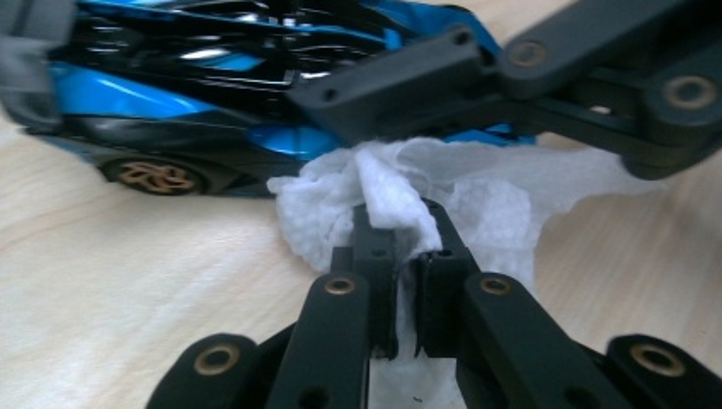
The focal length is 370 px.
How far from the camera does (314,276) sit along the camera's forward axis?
0.107 metres

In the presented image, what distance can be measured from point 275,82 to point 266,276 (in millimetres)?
52

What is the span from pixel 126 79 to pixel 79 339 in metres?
0.063

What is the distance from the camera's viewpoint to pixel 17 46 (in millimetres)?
76

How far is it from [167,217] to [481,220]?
0.086m

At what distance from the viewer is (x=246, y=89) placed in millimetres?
90

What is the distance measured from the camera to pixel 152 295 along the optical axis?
0.094m

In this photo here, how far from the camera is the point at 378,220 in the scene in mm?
72

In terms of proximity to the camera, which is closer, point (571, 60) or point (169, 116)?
point (571, 60)

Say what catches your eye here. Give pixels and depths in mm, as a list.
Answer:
- white wipe (486, 196): 99 mm
- bronze-spoked wheel (157, 176): 94 mm

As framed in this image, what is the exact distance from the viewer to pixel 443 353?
0.070 m

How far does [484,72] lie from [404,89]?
0.015 m

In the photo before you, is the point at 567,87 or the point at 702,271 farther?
the point at 702,271

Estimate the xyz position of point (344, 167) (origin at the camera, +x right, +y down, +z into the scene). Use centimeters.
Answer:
(-0.4, -0.8, 8.4)

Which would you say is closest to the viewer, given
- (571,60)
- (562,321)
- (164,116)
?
(571,60)

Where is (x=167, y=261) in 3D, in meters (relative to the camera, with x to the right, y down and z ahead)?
(-0.052, 0.015, 0.098)

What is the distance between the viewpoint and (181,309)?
3.73 inches

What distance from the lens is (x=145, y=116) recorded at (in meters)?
0.082
